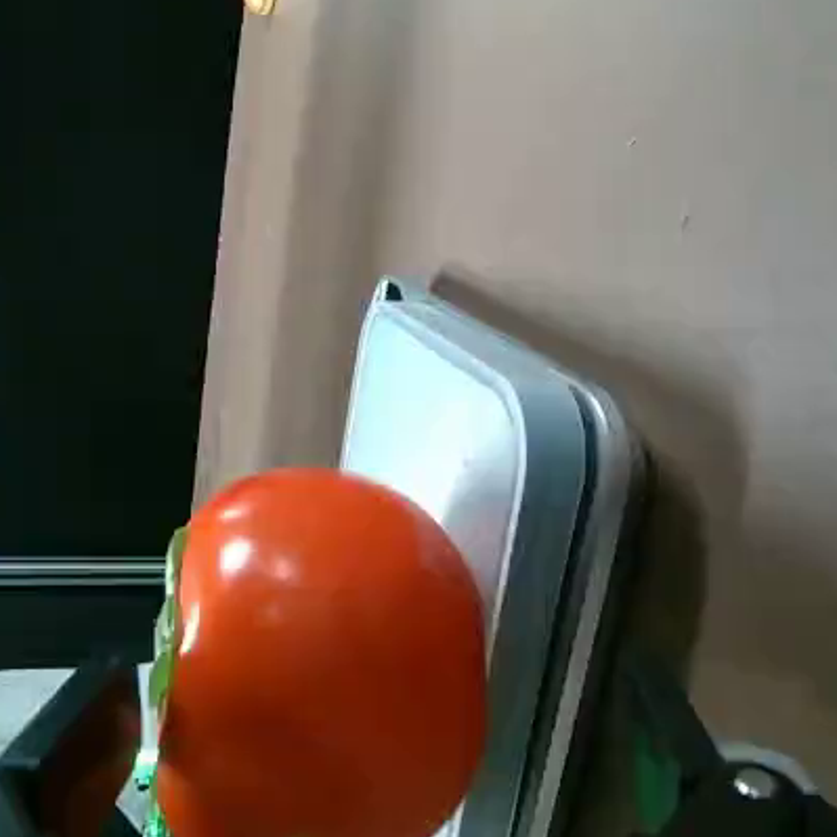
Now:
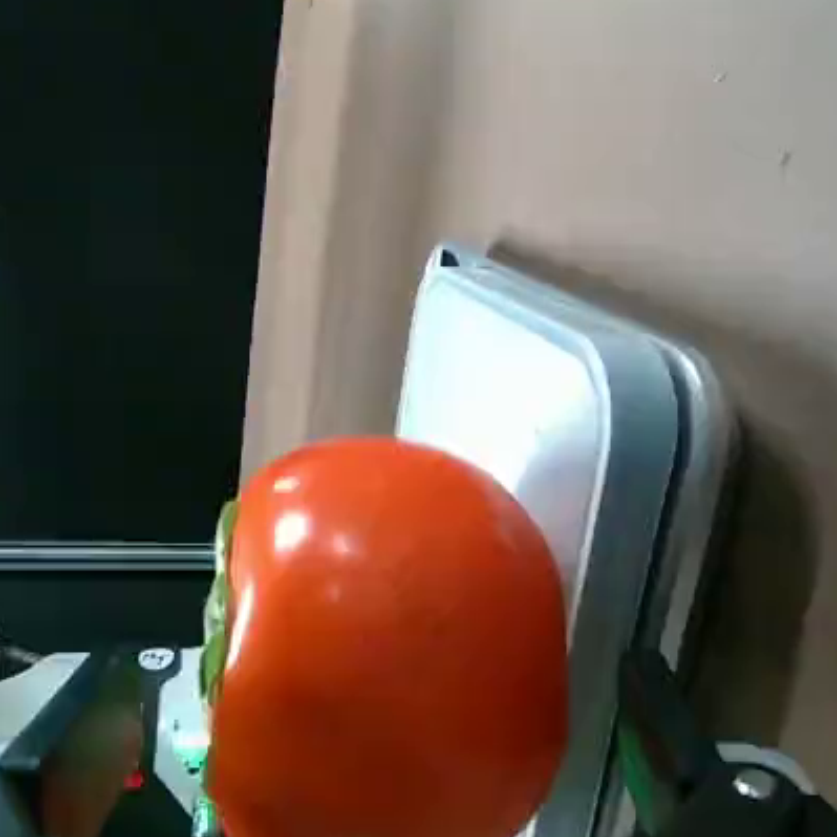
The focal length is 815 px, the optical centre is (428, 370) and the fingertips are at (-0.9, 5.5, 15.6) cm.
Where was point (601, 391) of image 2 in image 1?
[517, 428]
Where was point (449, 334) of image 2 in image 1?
[390, 367]
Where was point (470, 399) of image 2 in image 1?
[407, 429]
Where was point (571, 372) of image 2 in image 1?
[493, 409]
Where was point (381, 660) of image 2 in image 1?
[312, 672]
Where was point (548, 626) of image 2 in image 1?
[468, 642]
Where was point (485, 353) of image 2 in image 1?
[420, 387]
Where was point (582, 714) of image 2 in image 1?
[501, 720]
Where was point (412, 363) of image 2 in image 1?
[356, 393]
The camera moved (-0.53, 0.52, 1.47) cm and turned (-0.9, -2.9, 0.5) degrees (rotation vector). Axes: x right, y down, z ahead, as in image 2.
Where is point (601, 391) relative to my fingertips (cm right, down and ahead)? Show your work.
Same point in image 1: (517, 428)
Lens distortion: small
With the camera's turn undone = (517, 428) rotated by (0.9, 2.9, -0.5) degrees = (559, 415)
Disparity in x = 559 − 601 = -42 px
Pixels from centre = 559 − 428 = 131 px
Depth = (focal length × move right − pixels from centre × move ahead) / disparity = (815 × (-0.53) − 131 × 1.47) / (-42) = (-431.95 − 192.57) / (-42) = -624.52 / (-42) = 14.9 cm
Right of the camera = (x − centre x) × depth / focal length = (601 − 428) × 14.9 / 815 = 3.2 cm
Down from the camera = (y − centre y) × depth / focal length = (391 − 370) × 14.9 / 815 = 0.4 cm
Offset = (right, down, depth) − fingertips = (3.2, 0.4, 14.9) − (-0.9, 5.5, 15.6) = (4.1, -5.1, -0.7) cm
Between the fingers? no
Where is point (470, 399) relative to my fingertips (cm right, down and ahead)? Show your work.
Same point in image 1: (407, 429)
Lens distortion: small
With the camera's turn undone = (407, 429) rotated by (0.9, 2.9, -0.5) degrees = (449, 416)
Disparity in x = 449 − 470 = -21 px
Pixels from centre = 449 − 428 = 21 px
Depth = (focal length × move right − pixels from centre × move ahead) / disparity = (815 × (-0.53) − 21 × 1.47) / (-21) = (-431.95 − 30.87) / (-21) = -462.82 / (-21) = 22.0 cm
Right of the camera = (x − centre x) × depth / focal length = (470 − 428) × 22.0 / 815 = 1.1 cm
Down from the camera = (y − centre y) × depth / focal length = (399 − 370) × 22.0 / 815 = 0.8 cm
Offset = (right, down, depth) − fingertips = (1.1, 0.8, 22.0) − (-0.9, 5.5, 15.6) = (2.0, -4.7, 6.4) cm
Between the fingers? no
